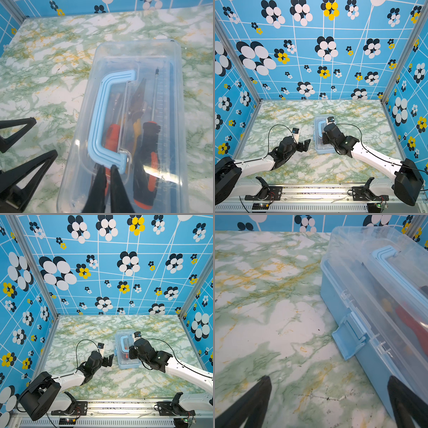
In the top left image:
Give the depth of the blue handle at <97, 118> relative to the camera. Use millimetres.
about 166 mm
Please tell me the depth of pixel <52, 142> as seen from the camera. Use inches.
about 12.1 in
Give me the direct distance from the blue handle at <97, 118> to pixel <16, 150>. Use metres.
about 0.294 m
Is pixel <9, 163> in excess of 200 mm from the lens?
yes
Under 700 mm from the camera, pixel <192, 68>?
yes
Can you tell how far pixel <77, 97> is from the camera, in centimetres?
about 33.8 cm
